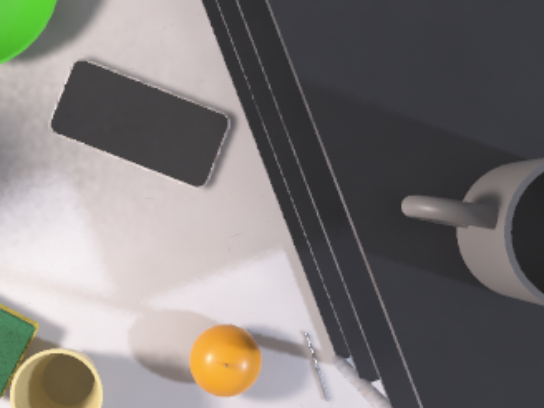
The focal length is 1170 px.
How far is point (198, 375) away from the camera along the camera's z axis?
3.145ft

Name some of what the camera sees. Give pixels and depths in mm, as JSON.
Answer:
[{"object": "phone", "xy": [140, 123], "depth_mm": 992}]

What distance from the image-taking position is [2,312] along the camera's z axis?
957 millimetres

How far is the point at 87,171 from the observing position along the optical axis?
0.996 meters

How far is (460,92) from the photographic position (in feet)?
1.929

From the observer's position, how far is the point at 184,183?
3.262 feet

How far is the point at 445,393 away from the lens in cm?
58.6

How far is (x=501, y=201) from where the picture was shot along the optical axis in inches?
20.23
